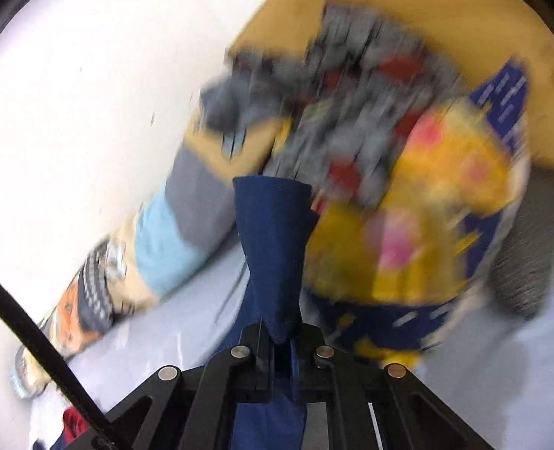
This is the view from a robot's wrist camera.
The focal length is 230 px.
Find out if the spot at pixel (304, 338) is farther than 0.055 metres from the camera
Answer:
yes
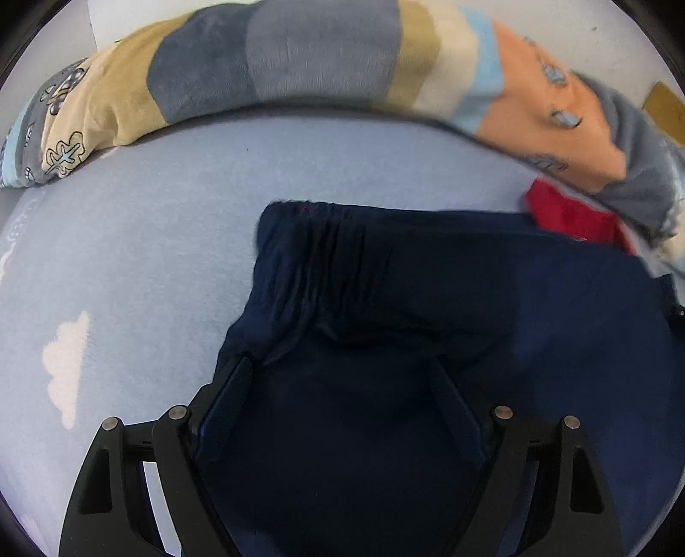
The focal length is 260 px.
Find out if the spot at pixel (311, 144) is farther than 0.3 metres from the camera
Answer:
no
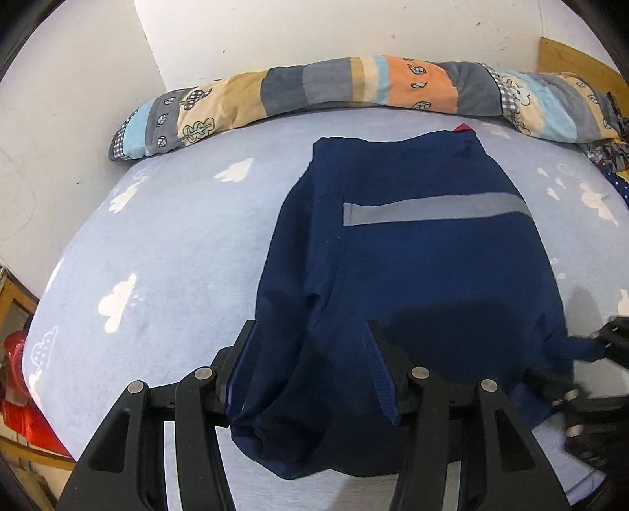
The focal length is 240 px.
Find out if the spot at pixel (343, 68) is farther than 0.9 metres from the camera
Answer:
no
